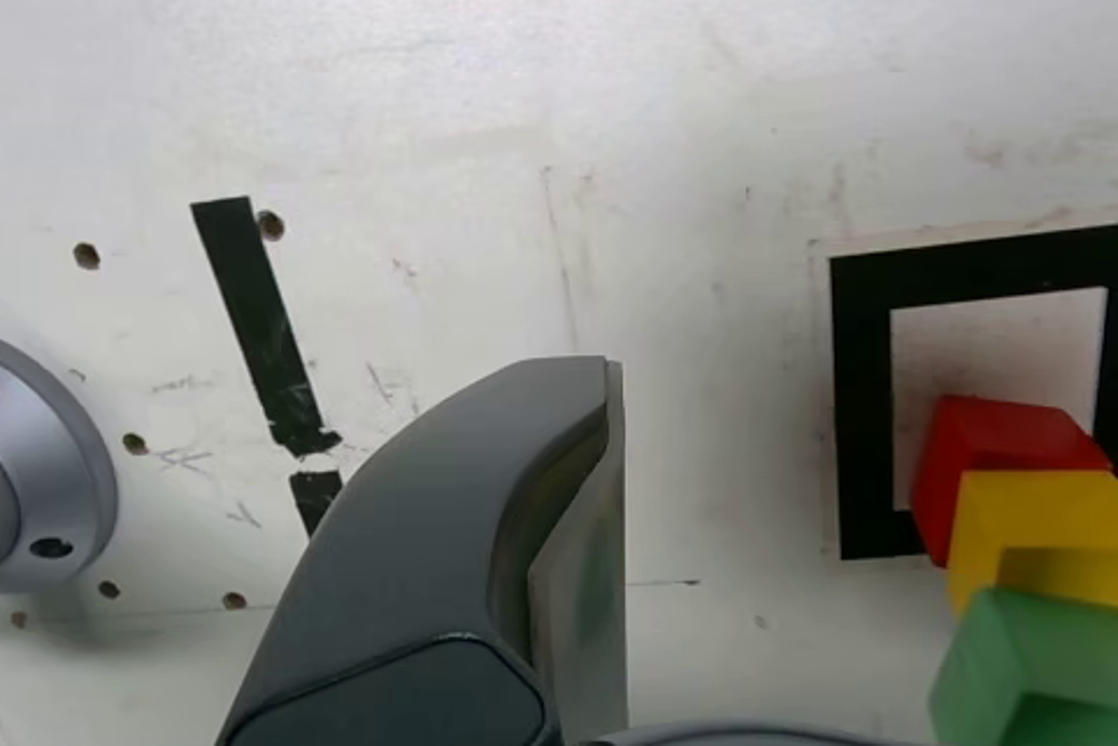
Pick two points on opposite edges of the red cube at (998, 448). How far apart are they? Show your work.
Physical size ≈ 5.1 cm
Endpoints: (912, 500), (1062, 411)
Apparent size = √((1062 - 912)² + (500 - 411)²) = 174 px
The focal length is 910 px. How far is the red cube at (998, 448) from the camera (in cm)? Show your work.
Depth = focal length · physical size / apparent size = 910 · 5.1 / 174 = 26.7 cm
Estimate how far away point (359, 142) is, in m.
0.262
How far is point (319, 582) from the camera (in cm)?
8.3
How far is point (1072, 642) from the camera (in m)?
0.200
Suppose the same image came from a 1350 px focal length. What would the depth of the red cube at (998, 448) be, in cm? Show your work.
Depth = focal length · physical size / apparent size = 1350 · 5.1 / 174 = 39.6 cm
